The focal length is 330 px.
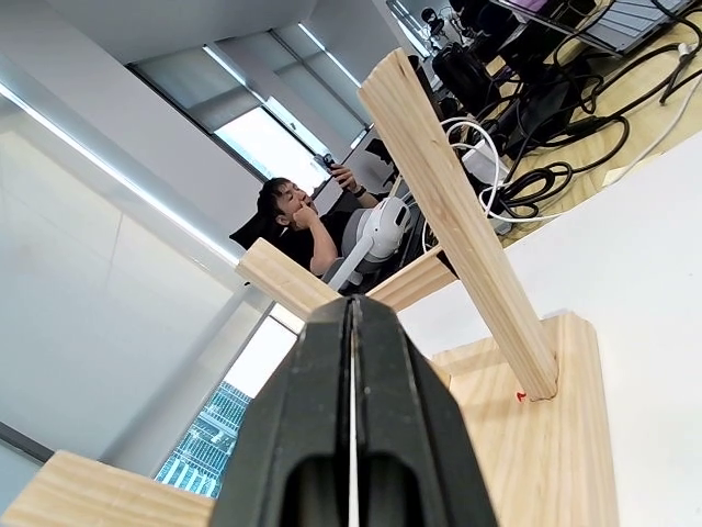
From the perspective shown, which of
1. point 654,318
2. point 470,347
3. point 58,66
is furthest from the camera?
point 58,66

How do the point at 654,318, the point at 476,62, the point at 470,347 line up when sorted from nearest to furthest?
the point at 654,318 < the point at 470,347 < the point at 476,62

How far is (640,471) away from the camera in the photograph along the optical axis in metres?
0.17

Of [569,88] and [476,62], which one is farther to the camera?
[476,62]

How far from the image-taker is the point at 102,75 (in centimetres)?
160.0

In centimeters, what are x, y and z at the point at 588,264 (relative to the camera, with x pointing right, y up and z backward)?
(20.7, 1.7, -29.1)

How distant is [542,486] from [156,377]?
5.583 ft

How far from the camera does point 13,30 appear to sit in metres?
1.42

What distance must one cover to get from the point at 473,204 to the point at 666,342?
152 millimetres

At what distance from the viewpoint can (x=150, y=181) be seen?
1589 millimetres

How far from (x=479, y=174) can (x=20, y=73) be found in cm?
199.4

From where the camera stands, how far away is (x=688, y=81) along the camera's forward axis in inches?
13.64

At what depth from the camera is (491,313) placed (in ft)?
0.64

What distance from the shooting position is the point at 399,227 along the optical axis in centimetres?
64.9

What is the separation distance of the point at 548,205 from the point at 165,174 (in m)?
1.68

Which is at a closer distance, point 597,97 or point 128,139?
point 597,97

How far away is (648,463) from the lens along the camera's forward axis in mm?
172

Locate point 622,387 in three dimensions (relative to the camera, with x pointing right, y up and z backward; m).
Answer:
(0.169, -0.064, -0.206)

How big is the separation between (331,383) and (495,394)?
0.22m

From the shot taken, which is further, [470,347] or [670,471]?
[470,347]

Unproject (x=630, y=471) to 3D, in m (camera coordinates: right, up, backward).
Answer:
(0.150, -0.100, -0.176)

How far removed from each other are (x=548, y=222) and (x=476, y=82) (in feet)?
2.50

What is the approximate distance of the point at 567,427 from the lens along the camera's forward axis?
7.50 inches
